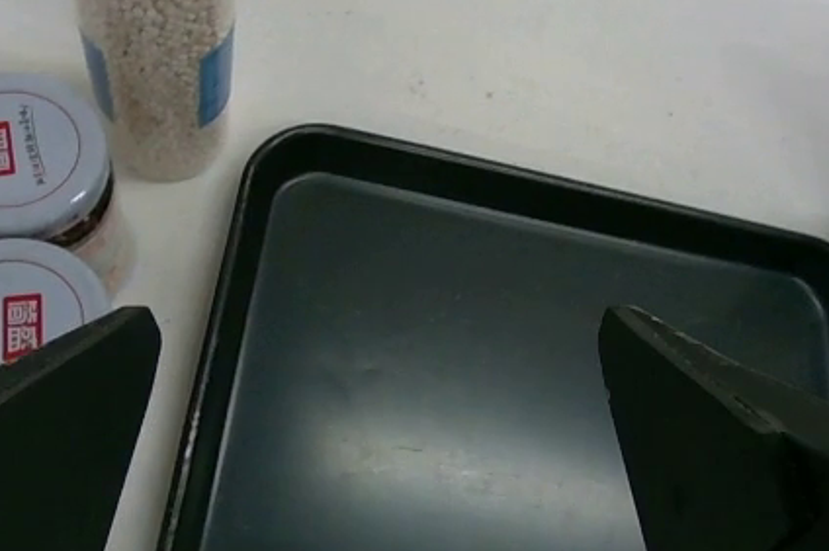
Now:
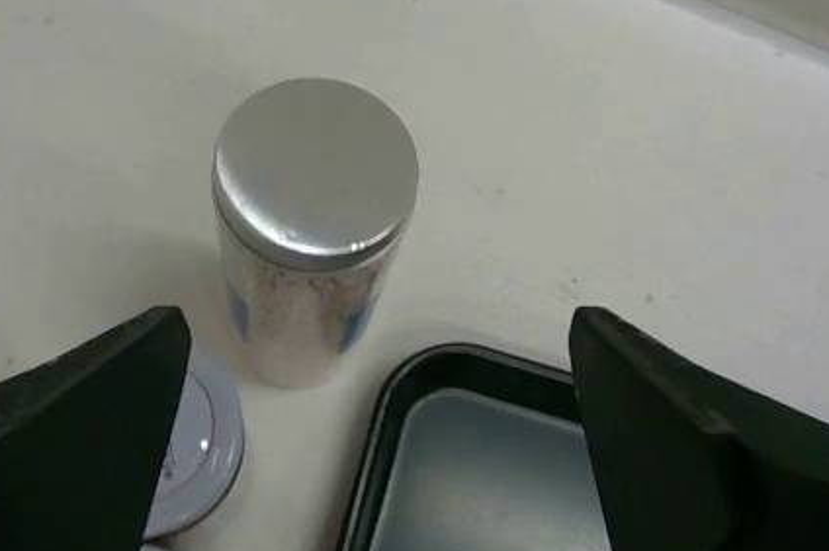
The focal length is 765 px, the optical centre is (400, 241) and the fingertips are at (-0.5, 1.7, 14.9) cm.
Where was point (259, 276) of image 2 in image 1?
out of view
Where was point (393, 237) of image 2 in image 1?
out of view
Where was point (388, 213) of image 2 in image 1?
out of view
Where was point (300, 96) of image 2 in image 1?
out of view
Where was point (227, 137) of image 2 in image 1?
out of view
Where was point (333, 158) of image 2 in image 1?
out of view
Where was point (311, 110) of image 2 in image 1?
out of view
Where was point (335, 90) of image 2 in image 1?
out of view
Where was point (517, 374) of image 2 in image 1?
[380, 151]
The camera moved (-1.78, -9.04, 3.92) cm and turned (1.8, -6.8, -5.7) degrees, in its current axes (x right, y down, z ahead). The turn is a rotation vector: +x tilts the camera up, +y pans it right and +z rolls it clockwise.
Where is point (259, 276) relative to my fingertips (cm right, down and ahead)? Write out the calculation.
In image 1: out of view, so can't triangulate
Depth ≈ 22.4 cm
Right of the camera = (x − centre x) × depth / focal length = (259 − 400) × 22.4 / 765 = -4.1 cm
Down from the camera = (y − centre y) × depth / focal length = (276 − 241) × 22.4 / 765 = 1.0 cm
Offset = (right, down, depth) − fingertips = (-4.1, 1.0, 22.4) − (-0.5, 1.7, 14.9) = (-3.6, -0.7, 7.5) cm
Would closing now pinch that exact spot? no
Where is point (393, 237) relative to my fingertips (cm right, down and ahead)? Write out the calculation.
In image 1: out of view, so can't triangulate
Depth ≈ 21.4 cm
Right of the camera = (x − centre x) × depth / focal length = (393 − 400) × 21.4 / 765 = -0.2 cm
Down from the camera = (y − centre y) × depth / focal length = (237 − 241) × 21.4 / 765 = -0.1 cm
Offset = (right, down, depth) − fingertips = (-0.2, -0.1, 21.4) − (-0.5, 1.7, 14.9) = (0.3, -1.8, 6.5) cm
Would closing now pinch that exact spot? no
